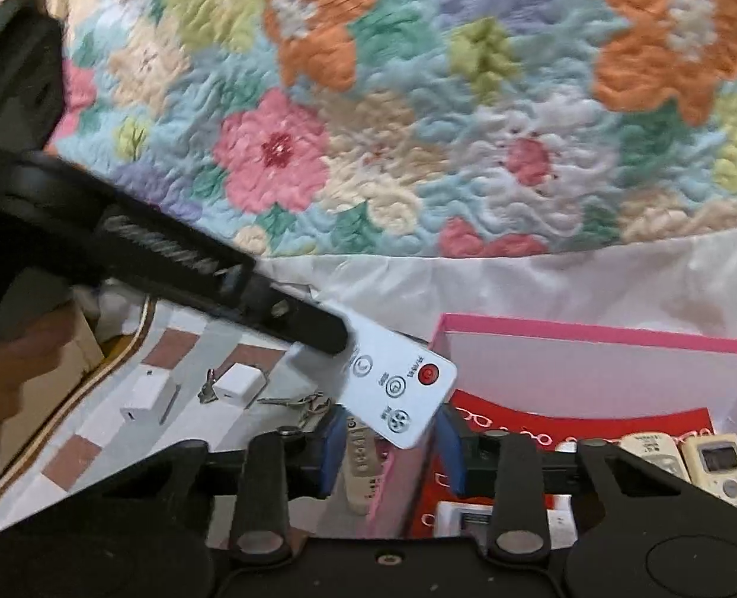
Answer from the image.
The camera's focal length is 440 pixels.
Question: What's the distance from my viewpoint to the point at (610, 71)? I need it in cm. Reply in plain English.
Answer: The depth of the point at (610, 71) is 24.7 cm.

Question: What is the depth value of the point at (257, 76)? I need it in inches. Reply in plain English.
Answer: The distance from the camera to the point at (257, 76) is 18.9 in.

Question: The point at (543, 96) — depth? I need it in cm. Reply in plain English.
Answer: Along the camera's viewing axis, the point at (543, 96) is 28.9 cm out.

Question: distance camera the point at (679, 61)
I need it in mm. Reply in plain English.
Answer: The camera sees the point at (679, 61) at a depth of 221 mm.

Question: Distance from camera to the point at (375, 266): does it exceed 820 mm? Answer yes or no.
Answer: no

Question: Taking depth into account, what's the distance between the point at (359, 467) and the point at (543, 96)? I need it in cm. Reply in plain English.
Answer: Taking depth into account, the point at (359, 467) and the point at (543, 96) are 32.7 cm apart.

